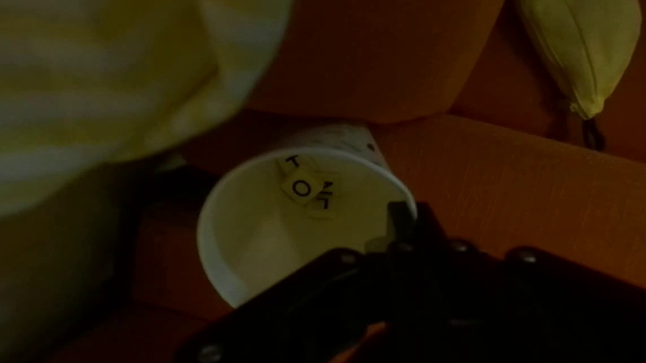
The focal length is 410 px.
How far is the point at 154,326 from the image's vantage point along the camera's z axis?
31.2 cm

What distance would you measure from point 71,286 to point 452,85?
0.313 m

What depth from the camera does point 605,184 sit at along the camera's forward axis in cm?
24.7

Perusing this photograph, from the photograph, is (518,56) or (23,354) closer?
(23,354)

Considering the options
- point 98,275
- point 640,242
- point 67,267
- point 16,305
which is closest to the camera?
point 640,242

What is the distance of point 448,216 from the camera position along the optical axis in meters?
0.269

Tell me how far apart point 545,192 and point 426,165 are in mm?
74

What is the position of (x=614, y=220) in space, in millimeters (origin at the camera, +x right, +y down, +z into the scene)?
(177, 24, 245)

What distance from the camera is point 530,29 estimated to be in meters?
0.384

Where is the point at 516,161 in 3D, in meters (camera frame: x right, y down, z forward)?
(0.122, -0.013, 0.257)

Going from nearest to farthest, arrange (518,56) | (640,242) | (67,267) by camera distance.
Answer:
1. (640,242)
2. (67,267)
3. (518,56)

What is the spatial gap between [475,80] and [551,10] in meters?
0.091

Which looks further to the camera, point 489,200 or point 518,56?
point 518,56

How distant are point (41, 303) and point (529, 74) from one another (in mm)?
465

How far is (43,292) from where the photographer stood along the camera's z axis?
11.53 inches

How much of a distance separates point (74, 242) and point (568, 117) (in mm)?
460

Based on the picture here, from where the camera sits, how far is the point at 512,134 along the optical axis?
0.271 meters

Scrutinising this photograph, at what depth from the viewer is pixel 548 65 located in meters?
0.394

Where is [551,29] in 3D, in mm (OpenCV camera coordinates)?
(210, -140, 372)

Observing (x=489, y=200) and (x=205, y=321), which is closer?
(x=489, y=200)

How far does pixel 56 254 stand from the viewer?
0.294 meters

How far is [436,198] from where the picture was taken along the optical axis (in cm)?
26.8

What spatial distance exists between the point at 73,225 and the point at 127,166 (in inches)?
2.57
